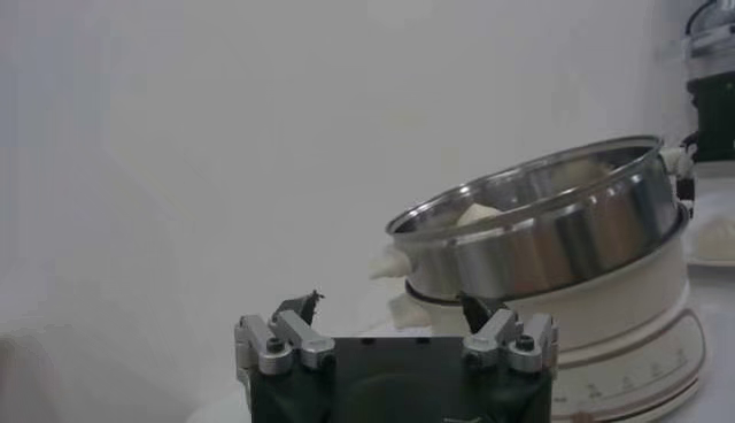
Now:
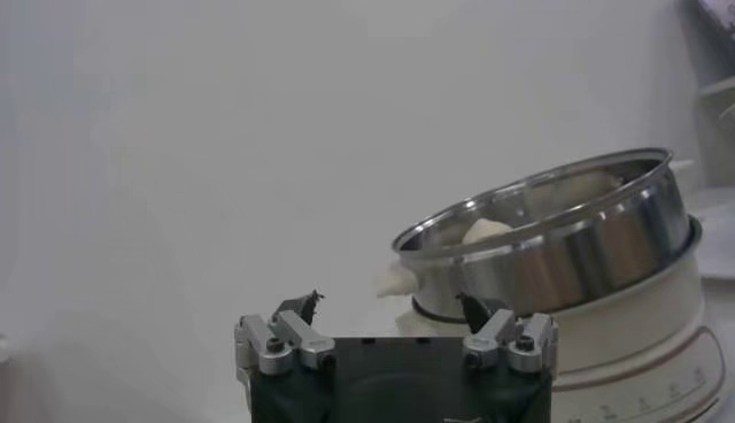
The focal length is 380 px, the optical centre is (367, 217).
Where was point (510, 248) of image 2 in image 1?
[502, 231]
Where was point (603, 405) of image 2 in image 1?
[589, 383]
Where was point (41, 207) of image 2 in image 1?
[34, 188]
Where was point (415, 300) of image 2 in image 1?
[408, 283]
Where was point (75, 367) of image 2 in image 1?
[69, 348]
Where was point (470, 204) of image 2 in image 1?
[464, 189]
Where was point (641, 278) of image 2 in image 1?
[629, 261]
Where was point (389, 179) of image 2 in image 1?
[385, 166]
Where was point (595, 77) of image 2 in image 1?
[592, 67]
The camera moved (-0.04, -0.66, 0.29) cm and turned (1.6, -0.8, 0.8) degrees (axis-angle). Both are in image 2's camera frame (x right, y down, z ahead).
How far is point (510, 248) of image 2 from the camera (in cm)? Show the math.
Match in image 1: (502, 231)
Lens distortion: small
With the camera's turn undone = (502, 231) rotated by (-1.6, 0.8, -0.8) degrees = (508, 240)
Shift in y = 240 - 248 = -8 px, too small to triangulate
Depth by eye: about 29.7 cm
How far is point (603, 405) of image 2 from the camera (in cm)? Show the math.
Match in image 1: (589, 383)
Lens distortion: small
With the camera's turn undone = (589, 383) rotated by (-1.6, 0.8, -0.8) degrees = (601, 394)
Shift in y = 394 - 405 = -11 px
Pixels from centre = 394 - 217 = 177 px
Depth = (focal length * move down - pixels from centre * move ahead) / shift = (380 * (-0.66) - 177 * 0.29) / (-11) = (-250.8 - 51.33) / (-11) = -302.13 / (-11) = 27.5 cm
